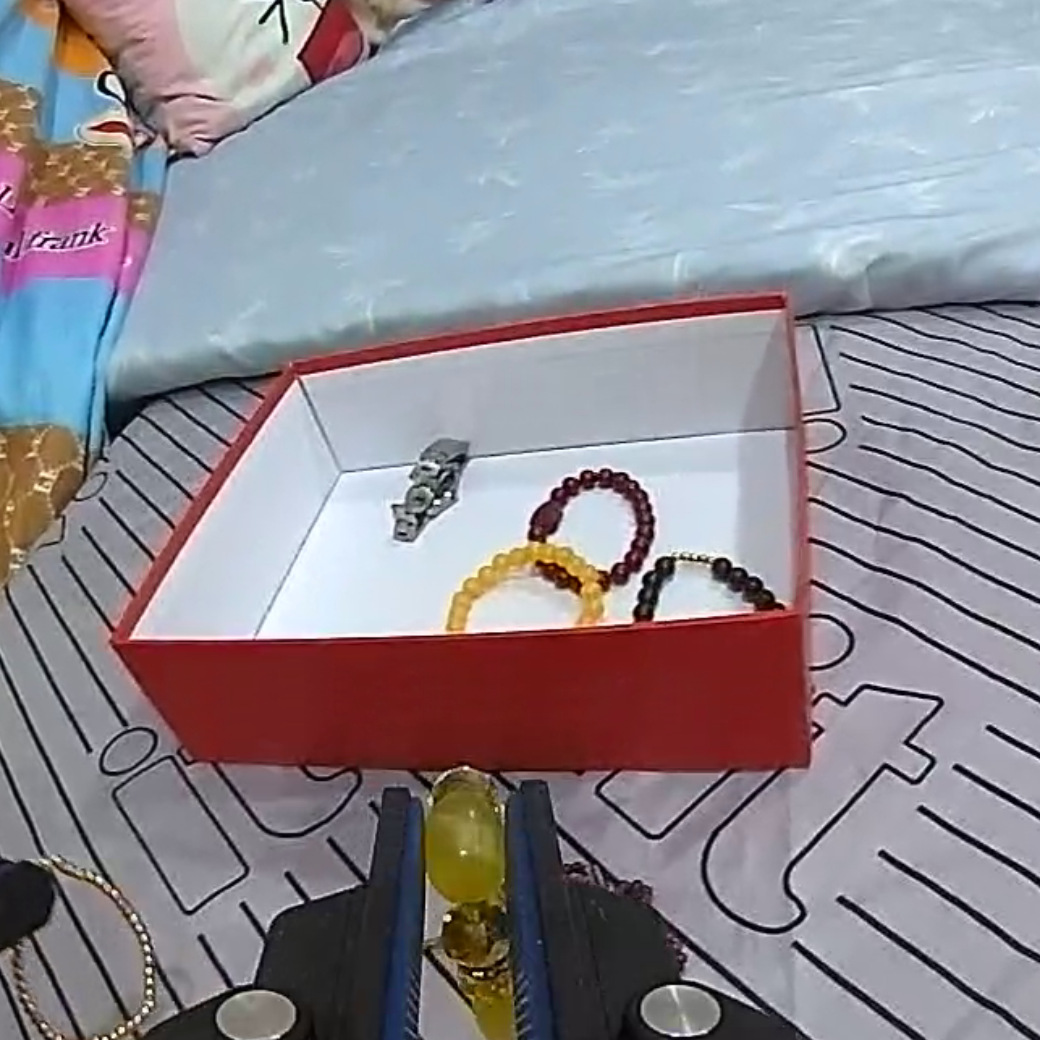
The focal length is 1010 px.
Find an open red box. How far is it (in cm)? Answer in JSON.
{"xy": [461, 702], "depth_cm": 30.0}
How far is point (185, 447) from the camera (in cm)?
55.9
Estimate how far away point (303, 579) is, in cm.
43.2
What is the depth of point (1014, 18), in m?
0.671
